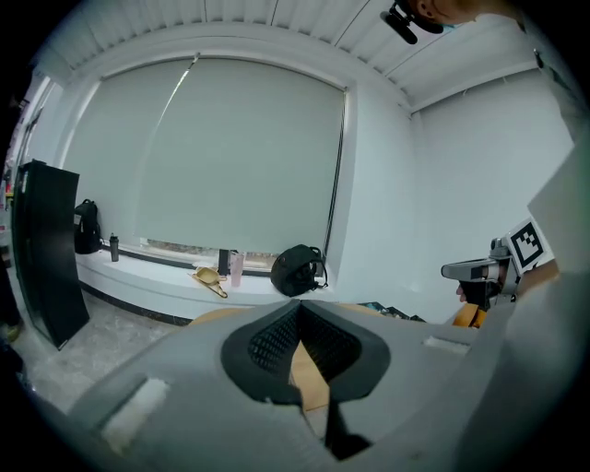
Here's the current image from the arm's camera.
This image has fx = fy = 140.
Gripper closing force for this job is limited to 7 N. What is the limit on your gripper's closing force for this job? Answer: My gripper's closing force is limited to 7 N.
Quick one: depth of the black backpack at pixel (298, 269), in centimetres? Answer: 92.7
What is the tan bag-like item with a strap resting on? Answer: The white window ledge
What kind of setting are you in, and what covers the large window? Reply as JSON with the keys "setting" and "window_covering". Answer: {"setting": "indoor room", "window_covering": "roller blinds"}
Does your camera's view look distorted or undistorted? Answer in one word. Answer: Distorted
